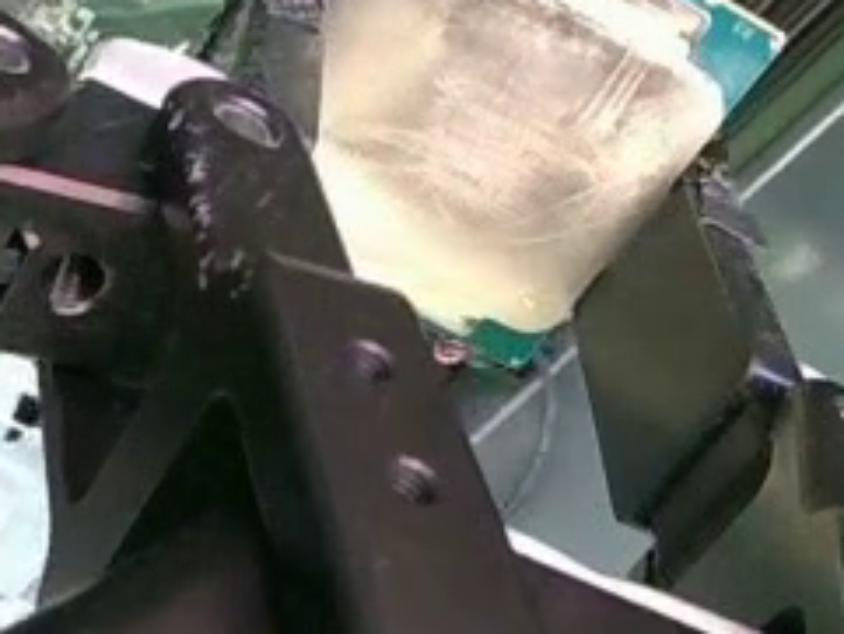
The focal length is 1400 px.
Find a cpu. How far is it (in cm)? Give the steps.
Pixel: (506, 141)
Edge pixels: (323, 12), (648, 206)
Size in pixels = sqrt((648 - 323)**2 + (206 - 12)**2) = 378 px
Physical size ~ 4.1 cm
Depth = focal length * physical size / size in pixels = 1400 * 4.1 / 378 = 15.2 cm
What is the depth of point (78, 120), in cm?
11.1
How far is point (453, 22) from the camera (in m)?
0.139
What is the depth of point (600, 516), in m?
0.312
